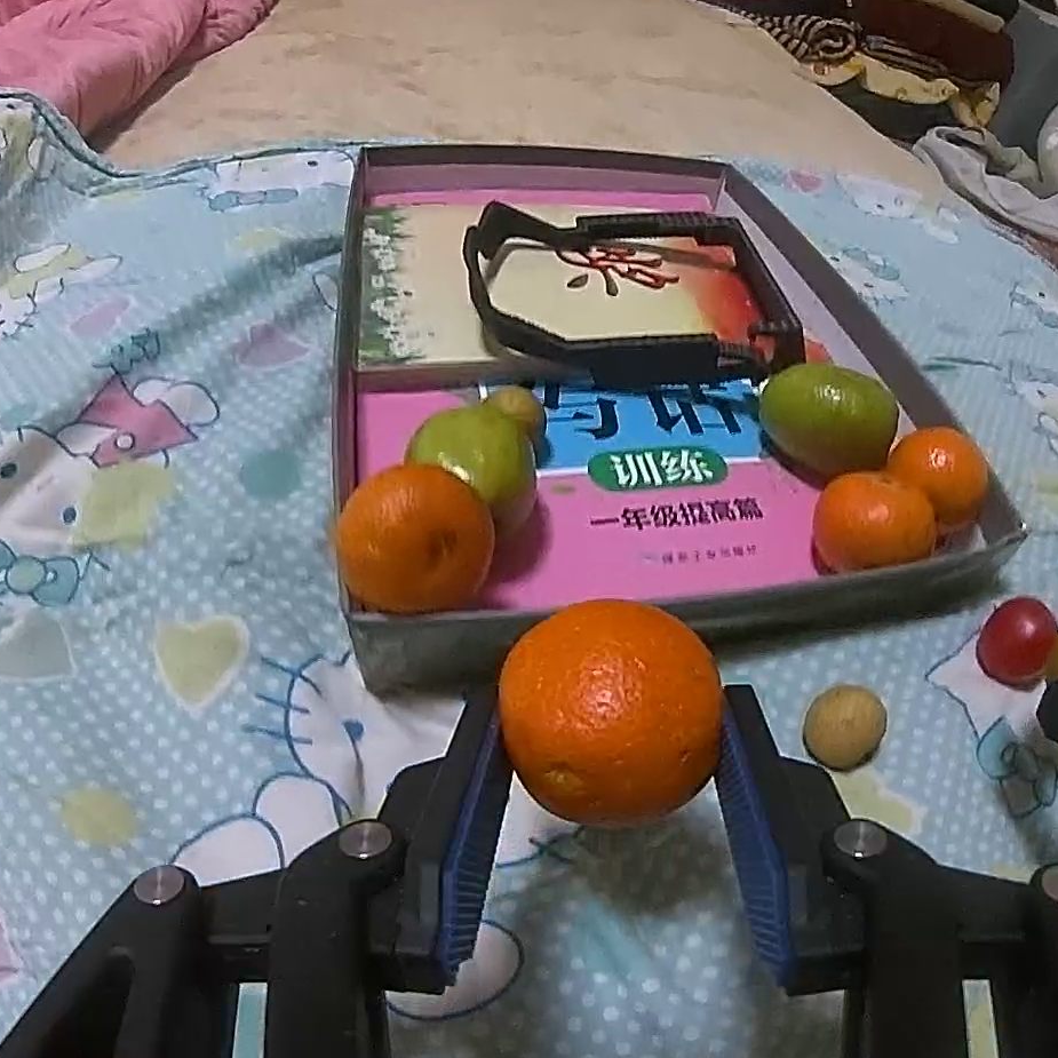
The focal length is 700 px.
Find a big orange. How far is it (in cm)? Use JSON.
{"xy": [611, 709], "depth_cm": 10.3}
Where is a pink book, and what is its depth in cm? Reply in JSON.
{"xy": [657, 524], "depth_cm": 23.1}
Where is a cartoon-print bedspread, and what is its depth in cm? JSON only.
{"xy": [50, 524], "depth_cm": 17.4}
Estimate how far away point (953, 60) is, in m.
1.327
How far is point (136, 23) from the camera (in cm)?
43.6
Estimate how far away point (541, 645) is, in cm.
11.1
